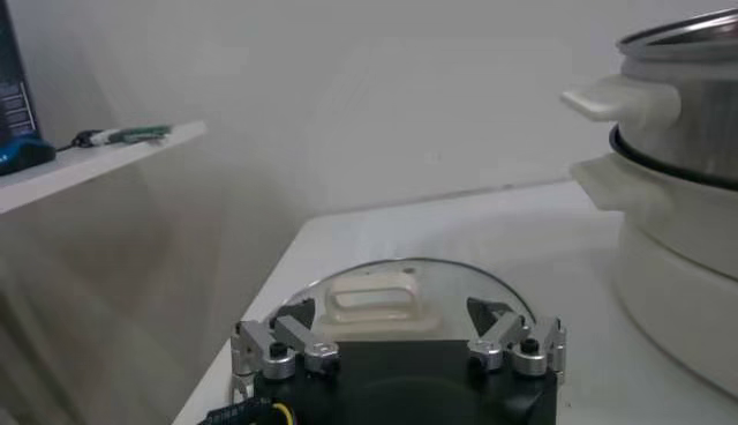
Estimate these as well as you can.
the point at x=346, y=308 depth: 0.342 metres
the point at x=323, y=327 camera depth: 0.360 metres
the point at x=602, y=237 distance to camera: 0.438 metres
